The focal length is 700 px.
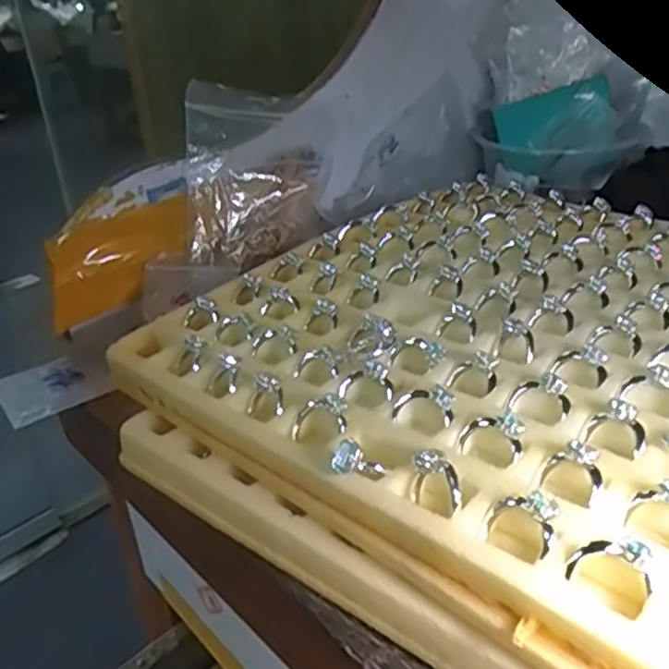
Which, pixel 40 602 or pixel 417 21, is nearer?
pixel 417 21

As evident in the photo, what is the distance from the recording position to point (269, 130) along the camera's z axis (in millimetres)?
401

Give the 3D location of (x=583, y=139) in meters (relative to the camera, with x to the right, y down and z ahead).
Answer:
(0.155, -0.121, 0.437)

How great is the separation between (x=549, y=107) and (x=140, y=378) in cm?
31.2

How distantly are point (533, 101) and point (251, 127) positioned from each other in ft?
0.61

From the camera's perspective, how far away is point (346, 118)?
0.43 m

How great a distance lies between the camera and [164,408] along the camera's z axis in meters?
0.28

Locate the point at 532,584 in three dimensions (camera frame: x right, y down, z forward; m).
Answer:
(0.047, 0.060, 0.168)

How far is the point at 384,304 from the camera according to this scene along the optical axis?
30.2 cm

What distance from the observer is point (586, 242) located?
0.33 meters

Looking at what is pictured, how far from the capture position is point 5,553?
1502mm

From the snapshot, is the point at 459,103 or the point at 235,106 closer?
the point at 235,106

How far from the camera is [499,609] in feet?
0.57

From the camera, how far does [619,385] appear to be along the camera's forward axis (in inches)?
9.16

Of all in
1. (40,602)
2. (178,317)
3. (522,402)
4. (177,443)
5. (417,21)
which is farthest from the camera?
(40,602)

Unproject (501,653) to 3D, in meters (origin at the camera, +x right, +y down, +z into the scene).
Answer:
(0.041, 0.078, 0.172)

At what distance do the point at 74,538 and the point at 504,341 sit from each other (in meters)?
1.49

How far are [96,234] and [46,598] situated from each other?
134.7 cm

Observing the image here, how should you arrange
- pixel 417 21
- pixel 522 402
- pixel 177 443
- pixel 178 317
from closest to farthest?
pixel 522 402 → pixel 177 443 → pixel 178 317 → pixel 417 21

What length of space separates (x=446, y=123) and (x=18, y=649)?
1.42 m

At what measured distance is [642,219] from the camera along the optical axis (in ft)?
1.19

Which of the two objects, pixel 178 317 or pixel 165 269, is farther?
pixel 165 269

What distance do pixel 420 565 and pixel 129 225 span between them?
253mm
